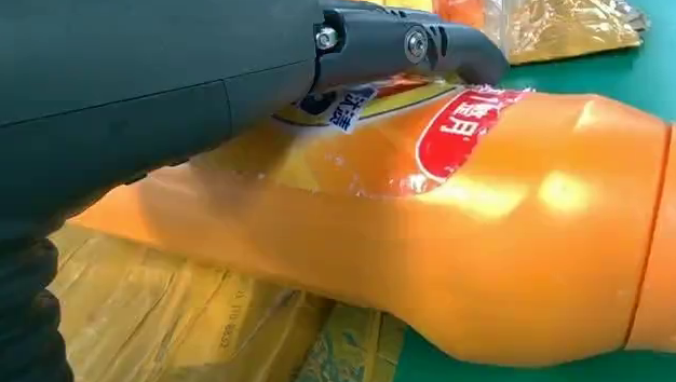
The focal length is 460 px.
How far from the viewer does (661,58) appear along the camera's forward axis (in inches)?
7.68

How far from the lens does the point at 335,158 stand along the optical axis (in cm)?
11.2

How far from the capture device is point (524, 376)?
4.69 inches

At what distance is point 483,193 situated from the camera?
9.5 centimetres

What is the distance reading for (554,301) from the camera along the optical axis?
0.287 feet

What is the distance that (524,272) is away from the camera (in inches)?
3.50

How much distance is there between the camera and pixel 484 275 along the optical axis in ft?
0.304

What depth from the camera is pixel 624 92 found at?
0.186 m
